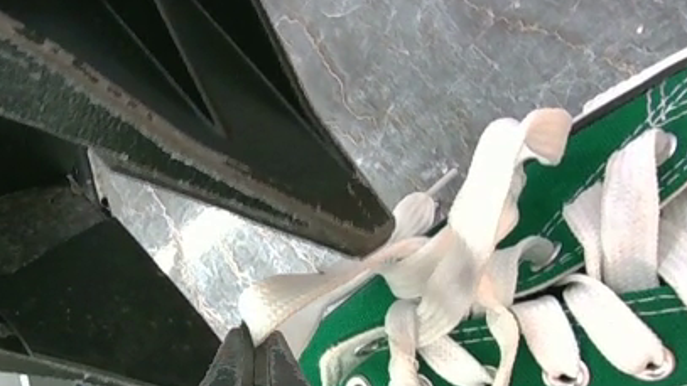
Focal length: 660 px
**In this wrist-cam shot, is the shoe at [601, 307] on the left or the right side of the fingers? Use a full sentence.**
Horizontally, the shoe is offset from the gripper to the right.

